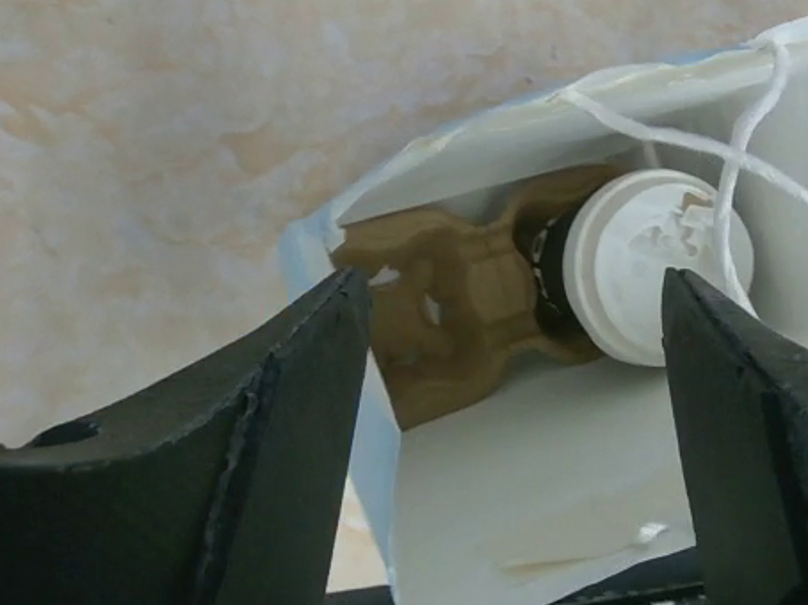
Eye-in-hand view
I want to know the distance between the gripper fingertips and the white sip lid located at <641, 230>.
roughly 7.7 inches
